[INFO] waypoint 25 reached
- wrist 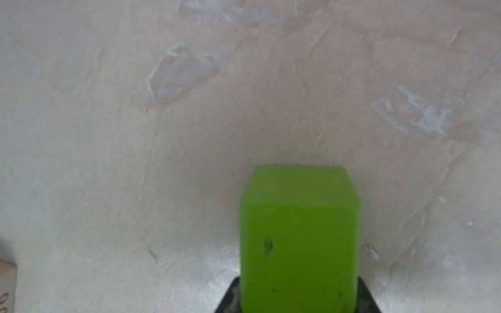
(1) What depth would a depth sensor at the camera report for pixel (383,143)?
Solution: 93 mm
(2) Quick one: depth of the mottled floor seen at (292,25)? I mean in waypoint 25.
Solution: 90 mm
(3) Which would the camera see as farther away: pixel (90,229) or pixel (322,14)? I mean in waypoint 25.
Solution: pixel (90,229)
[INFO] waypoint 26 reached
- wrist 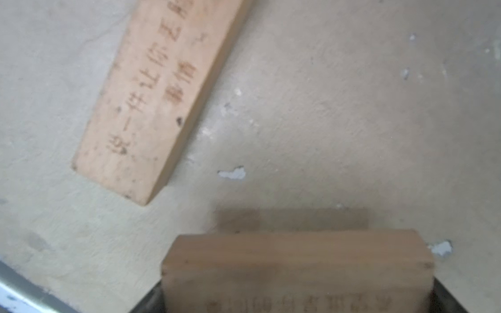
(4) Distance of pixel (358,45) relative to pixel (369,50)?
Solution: 4 mm
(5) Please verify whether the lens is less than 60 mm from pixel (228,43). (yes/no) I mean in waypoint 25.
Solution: no
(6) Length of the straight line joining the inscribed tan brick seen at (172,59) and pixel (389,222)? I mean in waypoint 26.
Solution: 89 mm
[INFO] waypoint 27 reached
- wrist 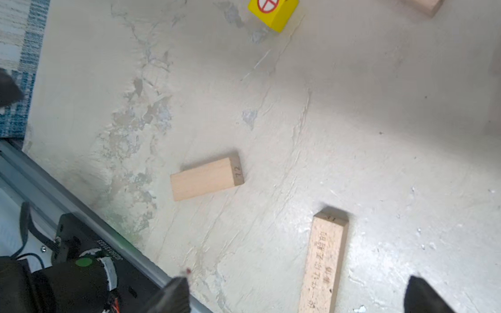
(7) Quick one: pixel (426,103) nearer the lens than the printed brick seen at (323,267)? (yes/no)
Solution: yes
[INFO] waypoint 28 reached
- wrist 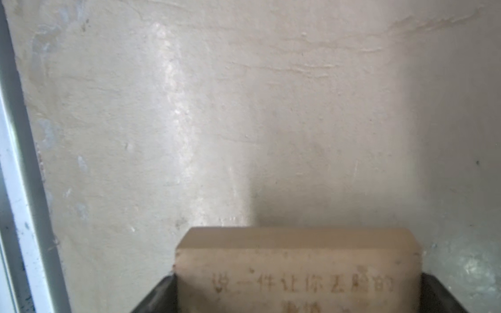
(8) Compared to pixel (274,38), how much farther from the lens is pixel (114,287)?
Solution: 29 mm
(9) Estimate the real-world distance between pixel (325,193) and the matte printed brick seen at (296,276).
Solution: 54 mm
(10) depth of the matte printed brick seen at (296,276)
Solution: 93 mm
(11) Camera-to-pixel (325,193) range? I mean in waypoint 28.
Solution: 140 mm
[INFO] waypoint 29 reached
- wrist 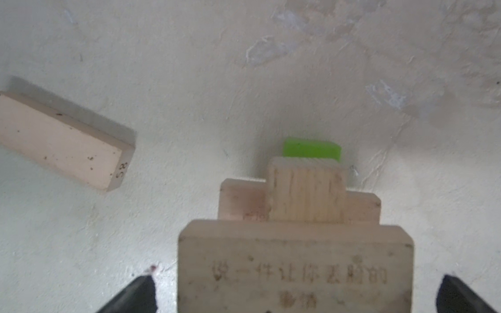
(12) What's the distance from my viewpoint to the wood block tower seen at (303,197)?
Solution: 109 mm
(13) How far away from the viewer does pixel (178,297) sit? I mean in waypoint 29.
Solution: 104 mm
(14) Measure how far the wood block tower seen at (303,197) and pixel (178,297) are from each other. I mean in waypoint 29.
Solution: 49 mm
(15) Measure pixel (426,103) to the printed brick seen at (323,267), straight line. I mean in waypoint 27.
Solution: 133 mm
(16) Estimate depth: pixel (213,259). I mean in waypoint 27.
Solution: 305 mm
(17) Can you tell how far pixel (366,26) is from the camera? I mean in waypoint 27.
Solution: 206 mm
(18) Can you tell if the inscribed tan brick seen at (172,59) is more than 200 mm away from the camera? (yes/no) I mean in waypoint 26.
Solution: no
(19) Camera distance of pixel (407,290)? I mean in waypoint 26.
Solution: 79 mm
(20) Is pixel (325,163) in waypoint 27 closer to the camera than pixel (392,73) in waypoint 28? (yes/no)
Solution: no
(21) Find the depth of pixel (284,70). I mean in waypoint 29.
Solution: 176 mm
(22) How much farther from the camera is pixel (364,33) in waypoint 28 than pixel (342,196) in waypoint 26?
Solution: 21 mm
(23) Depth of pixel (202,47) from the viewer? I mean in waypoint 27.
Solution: 300 mm
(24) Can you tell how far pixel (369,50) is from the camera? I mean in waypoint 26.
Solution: 90 mm
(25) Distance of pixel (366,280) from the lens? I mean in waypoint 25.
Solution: 105 mm
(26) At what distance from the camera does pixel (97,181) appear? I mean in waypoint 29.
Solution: 184 mm
